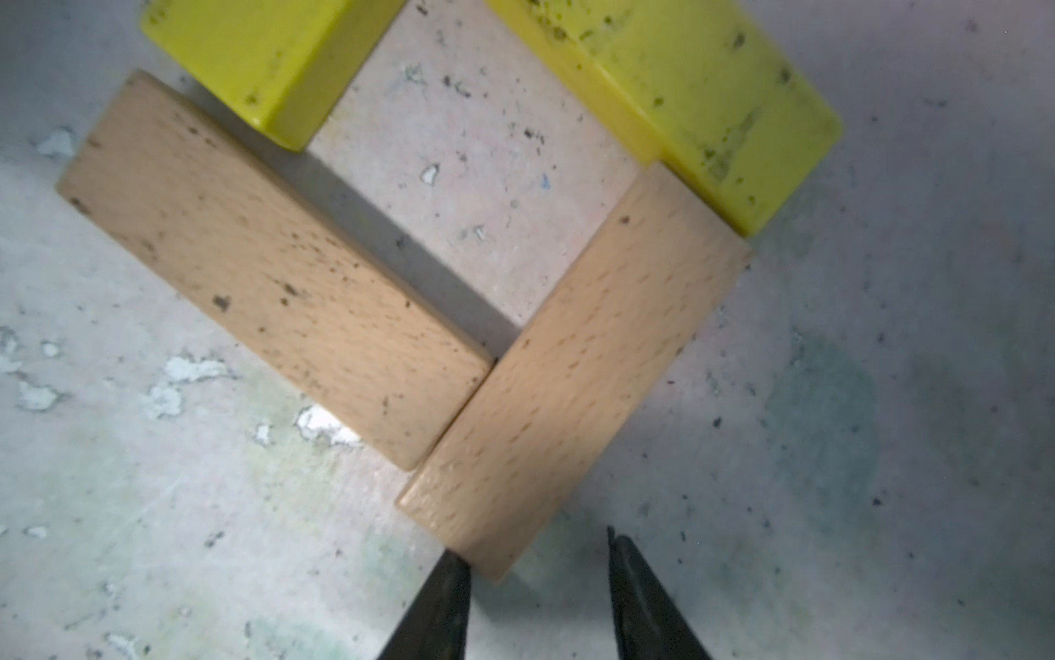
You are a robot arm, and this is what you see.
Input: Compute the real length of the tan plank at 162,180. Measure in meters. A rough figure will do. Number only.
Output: 0.09
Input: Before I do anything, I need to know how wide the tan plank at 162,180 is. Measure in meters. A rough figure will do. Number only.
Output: 0.03
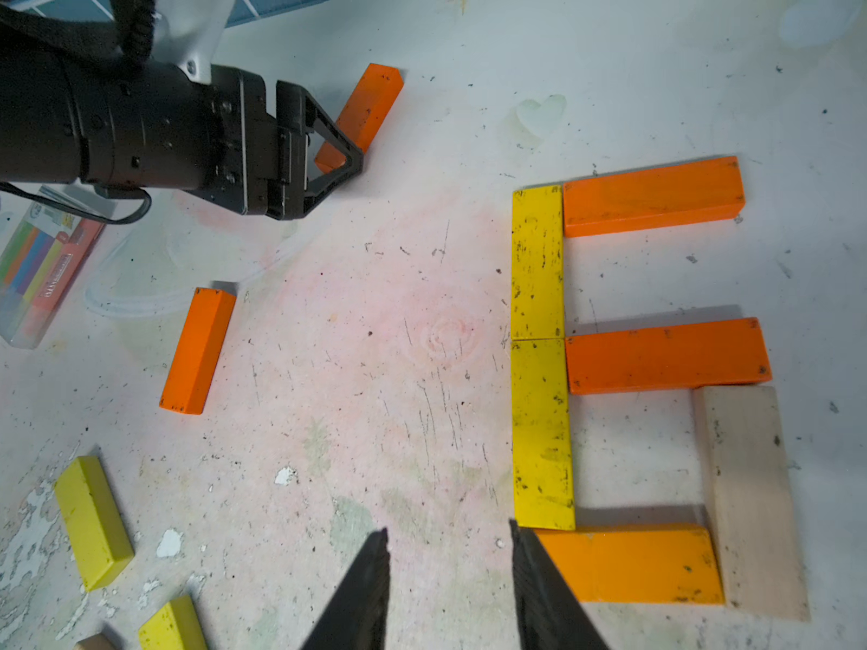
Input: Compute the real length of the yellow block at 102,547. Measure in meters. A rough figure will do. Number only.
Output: 0.09
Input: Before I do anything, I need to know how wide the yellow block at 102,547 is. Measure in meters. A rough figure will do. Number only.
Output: 0.04
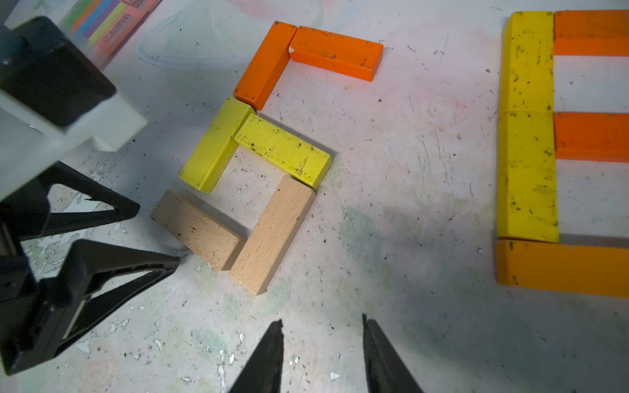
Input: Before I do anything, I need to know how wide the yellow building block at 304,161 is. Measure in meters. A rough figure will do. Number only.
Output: 0.03
